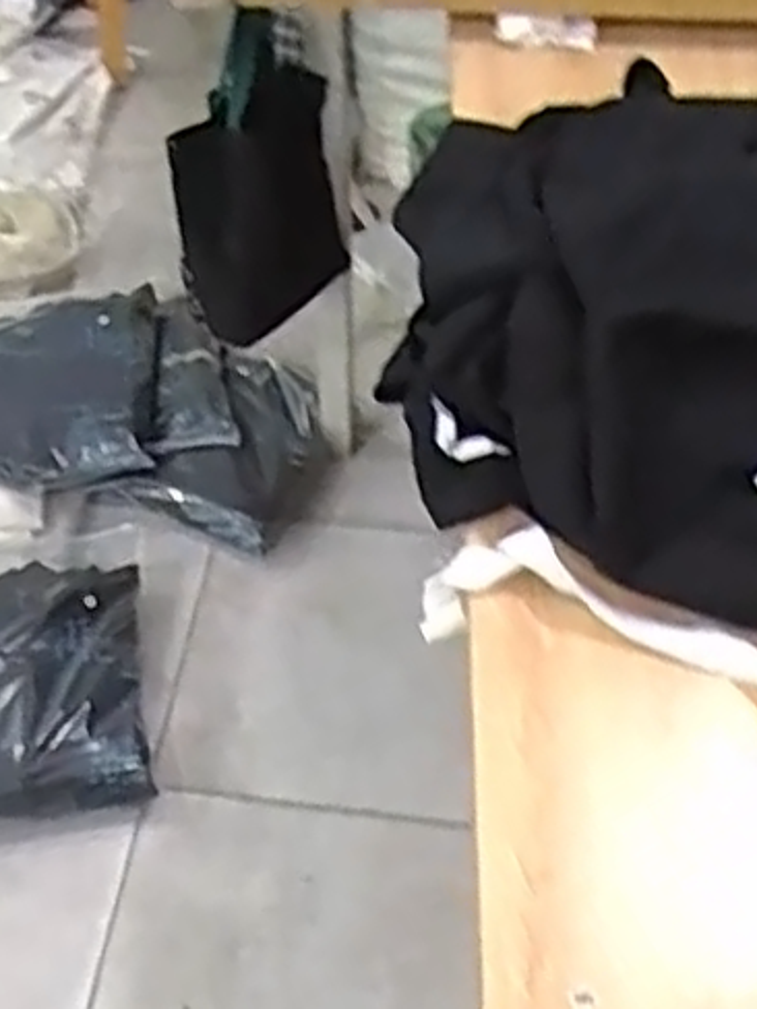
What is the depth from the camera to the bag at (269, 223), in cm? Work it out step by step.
Edges: (255, 80), (286, 320)
Actual size parallel to the image plane ≈ 25.4 cm
Size in pixels = √((286 - 255)² + (320 - 80)²) = 242 px
Focal length ≈ 1270 px
Depth = focal length × actual size / size in pixels = 1270 × 25.4 / 242 = 133.3 cm
